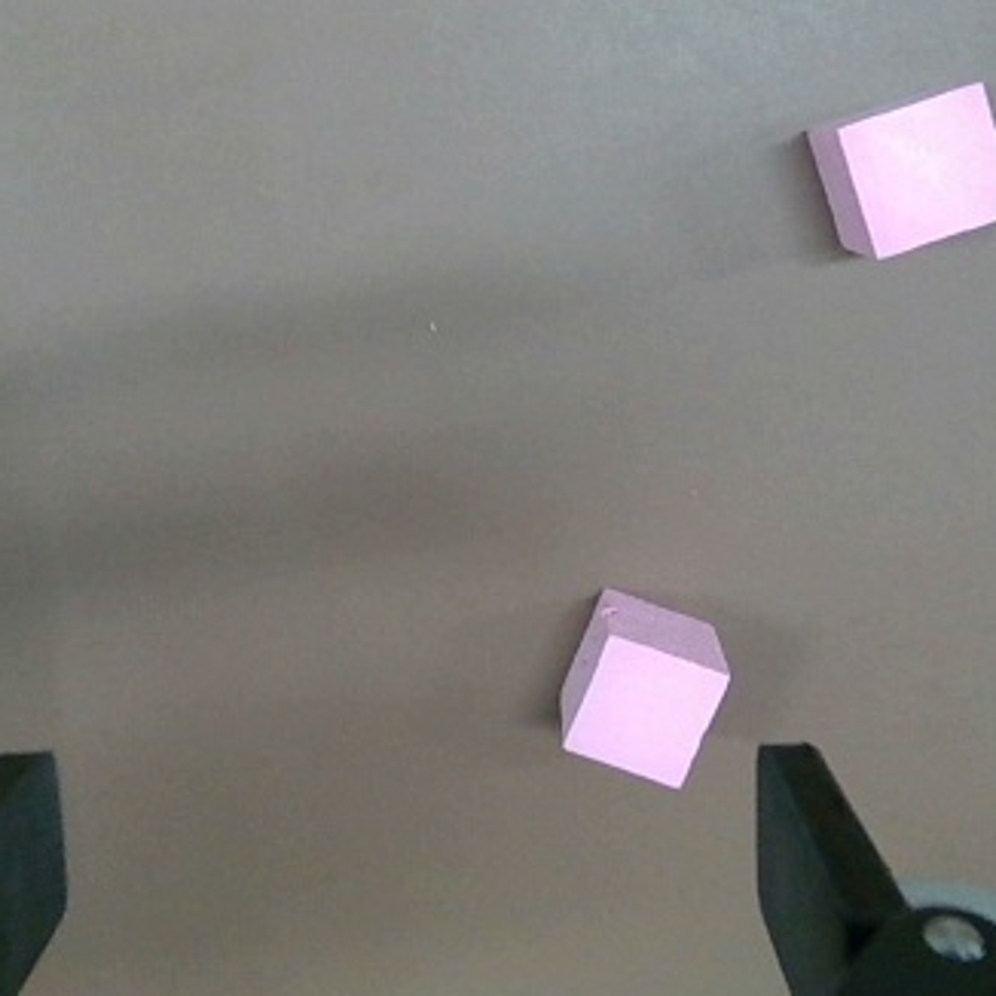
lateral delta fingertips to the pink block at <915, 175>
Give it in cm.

right: 19.2

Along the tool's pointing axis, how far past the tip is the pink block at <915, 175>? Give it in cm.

34.1

